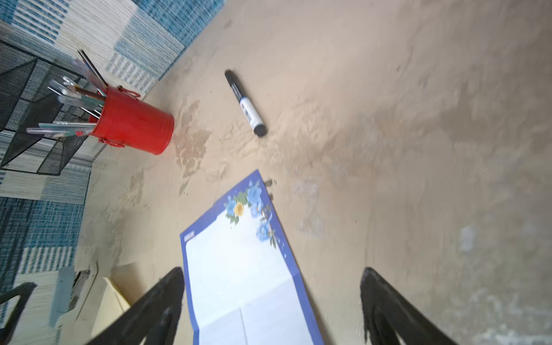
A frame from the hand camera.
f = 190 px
1. Which side would I find the black marker on relative to my fingers, left or right?
left
2. Along the approach axis, how far is the black marker ahead of the jaws? Measure in inches.
approx. 7.7 inches
